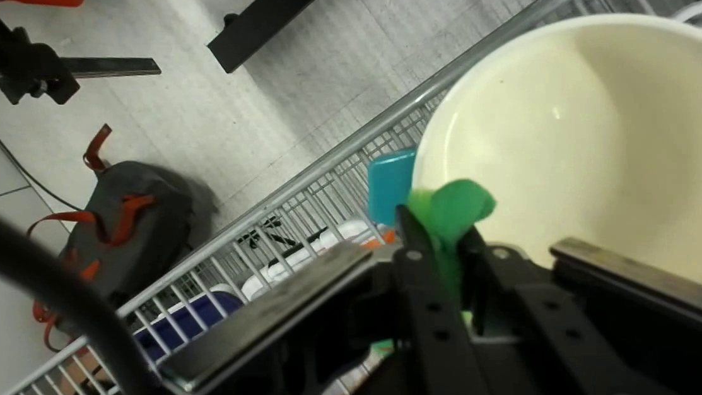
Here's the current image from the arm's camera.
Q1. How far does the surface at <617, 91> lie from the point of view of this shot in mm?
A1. I'd say 174 mm.

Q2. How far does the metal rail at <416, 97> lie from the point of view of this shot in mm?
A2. I'd say 236 mm.

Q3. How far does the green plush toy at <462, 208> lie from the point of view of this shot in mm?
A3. I'd say 145 mm.

